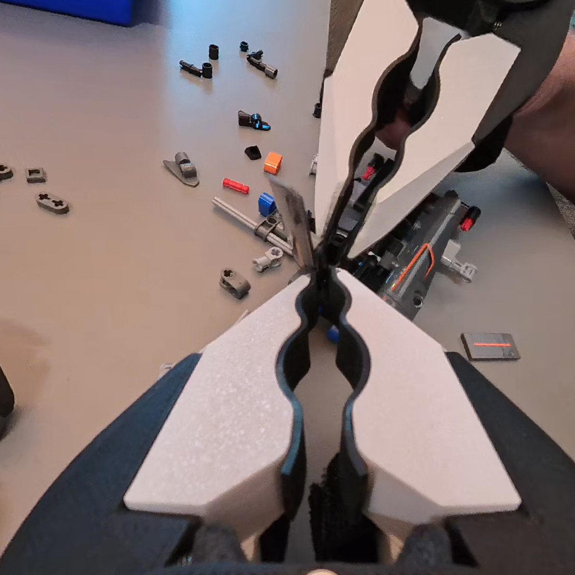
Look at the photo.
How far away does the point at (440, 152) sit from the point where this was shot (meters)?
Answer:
0.153 m
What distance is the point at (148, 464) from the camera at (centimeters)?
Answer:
7.0 cm
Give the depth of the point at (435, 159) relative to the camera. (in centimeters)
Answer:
15.3 cm
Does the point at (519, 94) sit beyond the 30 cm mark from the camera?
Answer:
no
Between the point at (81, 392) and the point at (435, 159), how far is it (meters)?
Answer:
0.164 m
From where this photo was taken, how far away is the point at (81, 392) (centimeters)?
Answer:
16.5 cm
